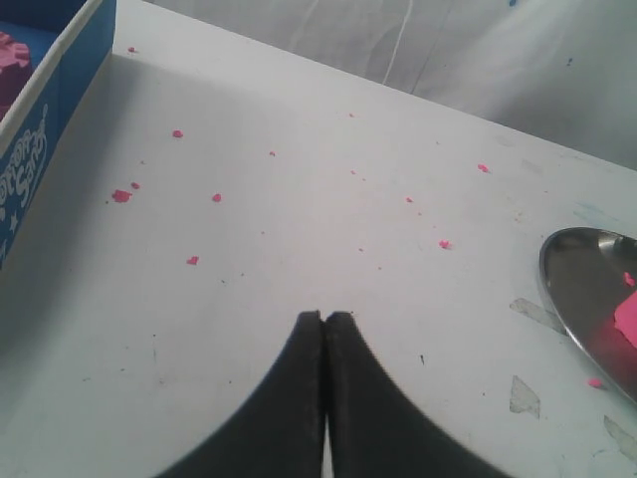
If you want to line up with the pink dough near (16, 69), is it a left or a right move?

left

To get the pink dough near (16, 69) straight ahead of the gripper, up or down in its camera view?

up

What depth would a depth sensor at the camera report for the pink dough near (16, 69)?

approximately 15.4 inches

